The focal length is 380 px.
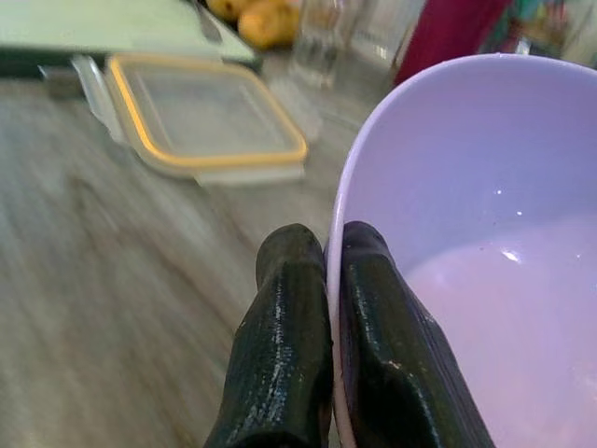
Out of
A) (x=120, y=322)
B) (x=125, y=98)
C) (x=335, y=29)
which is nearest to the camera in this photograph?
(x=120, y=322)

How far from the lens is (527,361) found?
12.7cm

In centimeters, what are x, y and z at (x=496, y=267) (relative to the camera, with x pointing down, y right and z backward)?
(1.8, 7.4, -14.0)

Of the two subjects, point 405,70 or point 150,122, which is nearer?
point 150,122

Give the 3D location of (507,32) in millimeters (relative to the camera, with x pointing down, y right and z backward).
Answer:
(-239, 270, -481)

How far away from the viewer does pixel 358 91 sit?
0.453m

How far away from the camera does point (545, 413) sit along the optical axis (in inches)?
4.69

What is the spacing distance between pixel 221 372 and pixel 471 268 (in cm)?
10.8

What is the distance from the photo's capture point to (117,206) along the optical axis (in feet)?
0.683

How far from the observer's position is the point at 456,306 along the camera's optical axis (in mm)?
129

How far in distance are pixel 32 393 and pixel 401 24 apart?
2.016 ft

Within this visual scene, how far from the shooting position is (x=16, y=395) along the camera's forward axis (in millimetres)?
132

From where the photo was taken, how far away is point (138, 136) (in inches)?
9.25

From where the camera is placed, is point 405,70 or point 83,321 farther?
point 405,70

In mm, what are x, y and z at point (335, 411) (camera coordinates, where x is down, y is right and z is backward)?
(34, 7, -66)

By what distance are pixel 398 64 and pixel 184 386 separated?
54.9 centimetres

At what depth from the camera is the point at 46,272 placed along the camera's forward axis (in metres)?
0.168

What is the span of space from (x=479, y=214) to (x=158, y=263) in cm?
14.7

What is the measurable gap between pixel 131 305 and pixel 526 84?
172 mm

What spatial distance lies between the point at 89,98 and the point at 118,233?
10.3 centimetres

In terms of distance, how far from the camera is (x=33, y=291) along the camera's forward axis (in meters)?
0.160

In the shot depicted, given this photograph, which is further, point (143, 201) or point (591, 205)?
point (143, 201)

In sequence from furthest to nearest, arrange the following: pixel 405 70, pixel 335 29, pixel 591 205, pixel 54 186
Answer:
1. pixel 405 70
2. pixel 335 29
3. pixel 54 186
4. pixel 591 205
